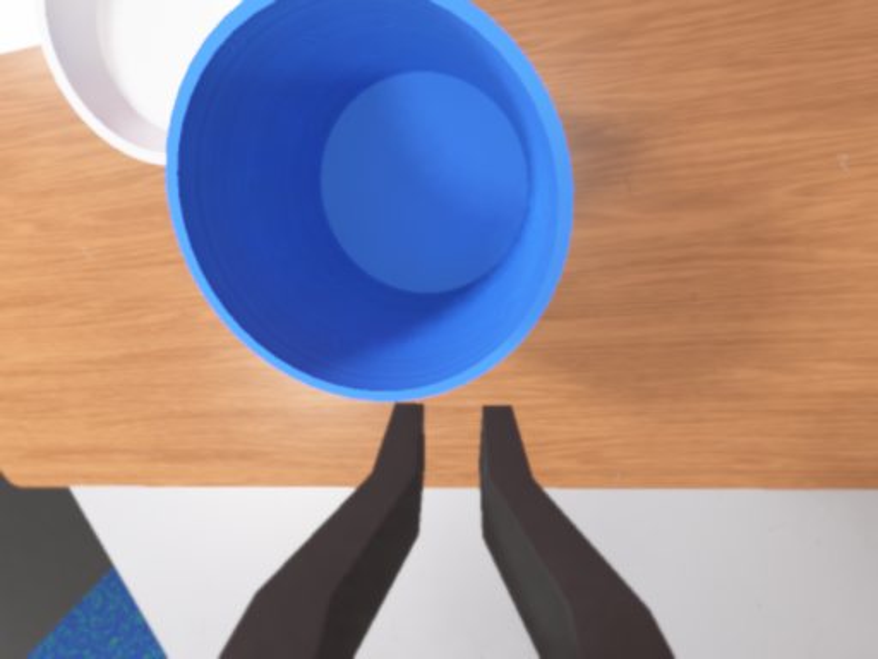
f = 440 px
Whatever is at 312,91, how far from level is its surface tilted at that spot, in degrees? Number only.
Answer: 86
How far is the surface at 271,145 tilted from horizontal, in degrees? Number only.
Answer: 87
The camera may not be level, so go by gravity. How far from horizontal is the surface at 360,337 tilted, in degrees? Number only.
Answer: 87
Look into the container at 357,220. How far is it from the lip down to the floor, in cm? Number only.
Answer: 9.2
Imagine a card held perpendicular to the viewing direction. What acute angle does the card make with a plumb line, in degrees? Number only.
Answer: 66
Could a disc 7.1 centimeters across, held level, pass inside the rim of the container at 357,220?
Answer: Yes
